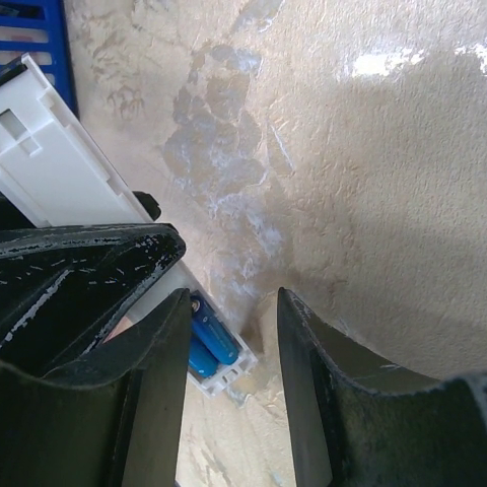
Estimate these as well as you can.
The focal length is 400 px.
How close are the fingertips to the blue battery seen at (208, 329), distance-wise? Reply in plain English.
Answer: The blue battery seen at (208, 329) sits 2.1 cm from the gripper's fingertips.
